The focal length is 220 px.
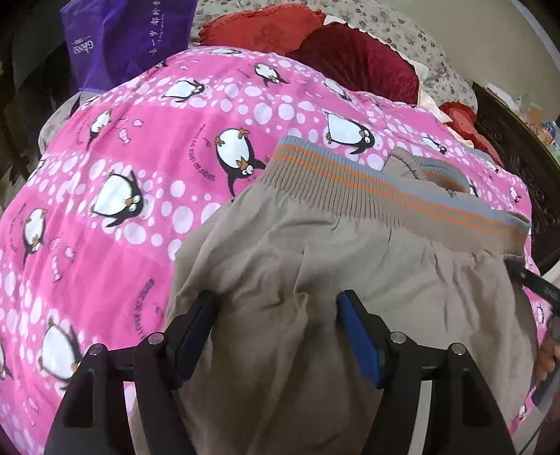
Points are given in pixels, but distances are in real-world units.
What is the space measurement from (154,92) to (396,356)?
306 millimetres

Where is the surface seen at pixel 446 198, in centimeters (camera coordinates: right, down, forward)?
(16.1, -3.0, 17.0)

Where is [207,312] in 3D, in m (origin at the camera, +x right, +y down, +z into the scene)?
(-0.034, 0.040, 0.097)

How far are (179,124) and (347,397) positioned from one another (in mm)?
247

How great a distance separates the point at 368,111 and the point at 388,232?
24.7cm

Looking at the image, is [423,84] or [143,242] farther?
[423,84]

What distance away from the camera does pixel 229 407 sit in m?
0.086

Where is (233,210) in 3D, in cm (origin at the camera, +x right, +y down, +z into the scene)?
(-2.6, -1.0, 12.3)

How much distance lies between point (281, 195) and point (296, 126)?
0.097 metres

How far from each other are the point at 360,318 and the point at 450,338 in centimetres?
10.2

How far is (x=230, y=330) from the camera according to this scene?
0.105 metres

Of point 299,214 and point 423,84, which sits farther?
point 423,84

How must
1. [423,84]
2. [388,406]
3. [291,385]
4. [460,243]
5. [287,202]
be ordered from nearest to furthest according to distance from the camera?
[388,406]
[291,385]
[287,202]
[460,243]
[423,84]

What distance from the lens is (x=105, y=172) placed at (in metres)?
0.149

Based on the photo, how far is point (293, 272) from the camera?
0.380ft

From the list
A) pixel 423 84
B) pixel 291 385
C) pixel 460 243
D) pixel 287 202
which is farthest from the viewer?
pixel 423 84

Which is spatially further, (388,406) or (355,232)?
(355,232)

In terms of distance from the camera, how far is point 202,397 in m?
0.086

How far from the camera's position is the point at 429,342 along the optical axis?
0.370 feet

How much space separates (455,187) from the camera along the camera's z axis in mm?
178

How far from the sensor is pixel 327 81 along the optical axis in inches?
10.60

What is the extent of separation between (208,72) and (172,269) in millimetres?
233

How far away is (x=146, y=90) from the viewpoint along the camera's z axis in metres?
0.195
